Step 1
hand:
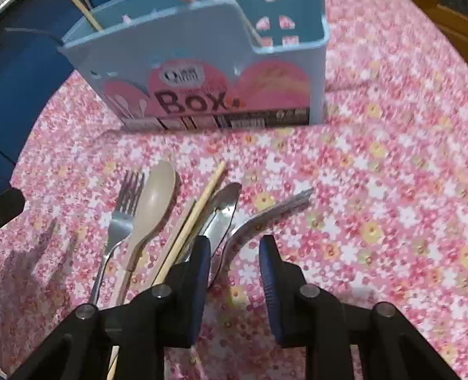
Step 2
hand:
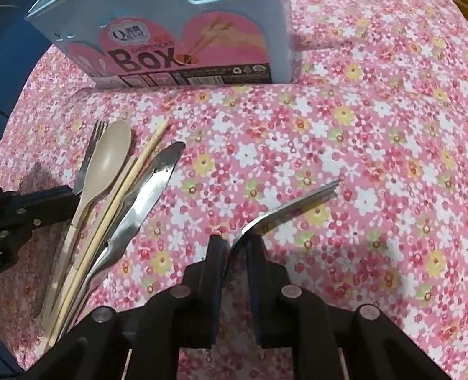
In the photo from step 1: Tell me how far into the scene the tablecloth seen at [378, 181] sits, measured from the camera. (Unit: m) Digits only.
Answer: 0.146
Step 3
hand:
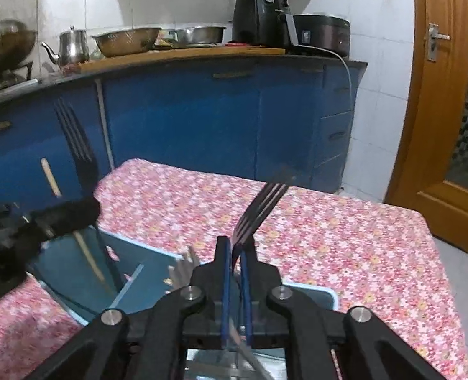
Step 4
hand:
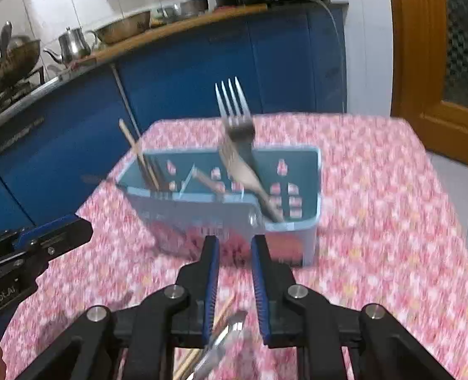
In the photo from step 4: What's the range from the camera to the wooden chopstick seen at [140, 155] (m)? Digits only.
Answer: 0.270
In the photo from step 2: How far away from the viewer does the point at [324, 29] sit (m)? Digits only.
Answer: 0.169
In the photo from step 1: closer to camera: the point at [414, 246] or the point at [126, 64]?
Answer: point at [414, 246]
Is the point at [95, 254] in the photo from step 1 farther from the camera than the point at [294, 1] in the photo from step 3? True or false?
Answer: false
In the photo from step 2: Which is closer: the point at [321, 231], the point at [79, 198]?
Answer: point at [321, 231]
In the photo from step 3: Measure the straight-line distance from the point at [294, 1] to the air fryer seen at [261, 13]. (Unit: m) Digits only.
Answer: 0.645
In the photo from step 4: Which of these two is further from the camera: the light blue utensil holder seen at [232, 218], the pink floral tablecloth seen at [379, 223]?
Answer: pink floral tablecloth
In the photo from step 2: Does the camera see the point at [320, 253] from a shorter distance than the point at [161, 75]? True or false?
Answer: true
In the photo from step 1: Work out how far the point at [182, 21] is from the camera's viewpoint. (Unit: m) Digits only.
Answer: 0.113
